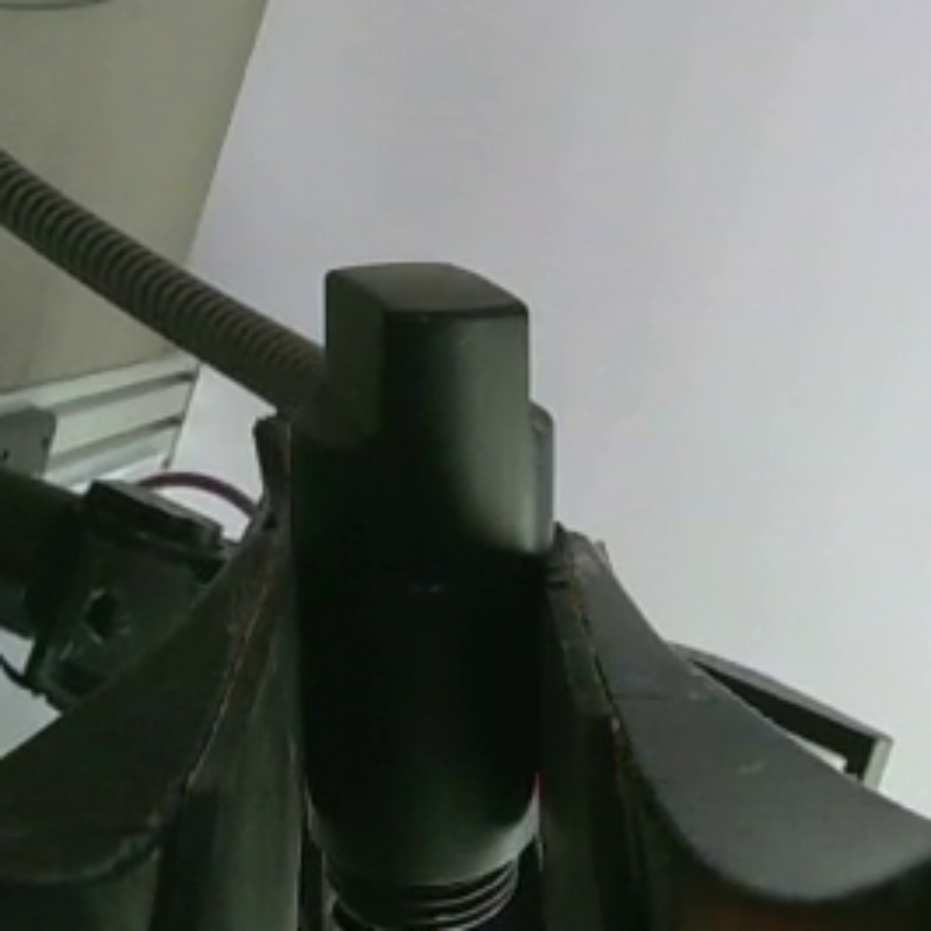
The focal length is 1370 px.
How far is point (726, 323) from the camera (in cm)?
78.1
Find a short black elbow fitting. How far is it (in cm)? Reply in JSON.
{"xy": [428, 596], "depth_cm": 12.4}
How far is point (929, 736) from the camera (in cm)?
78.3
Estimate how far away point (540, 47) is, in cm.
78.5
